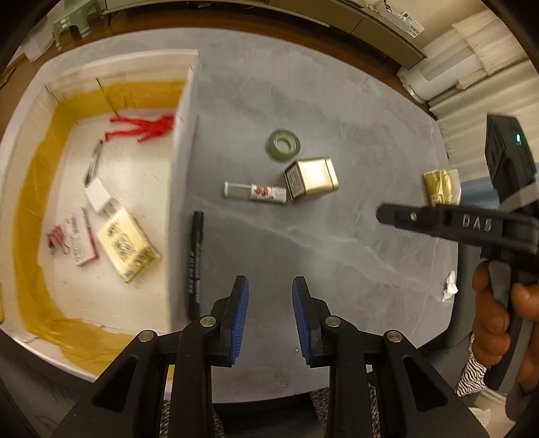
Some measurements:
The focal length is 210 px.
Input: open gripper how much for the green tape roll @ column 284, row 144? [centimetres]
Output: 5.0 cm
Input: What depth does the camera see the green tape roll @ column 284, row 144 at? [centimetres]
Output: 29.0 cm
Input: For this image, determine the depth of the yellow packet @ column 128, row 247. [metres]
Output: 0.204 m
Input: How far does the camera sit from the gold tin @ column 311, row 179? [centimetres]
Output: 23.6 cm
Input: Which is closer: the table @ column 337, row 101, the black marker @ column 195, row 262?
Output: The black marker
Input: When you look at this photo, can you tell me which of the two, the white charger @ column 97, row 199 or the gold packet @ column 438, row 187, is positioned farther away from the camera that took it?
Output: The gold packet
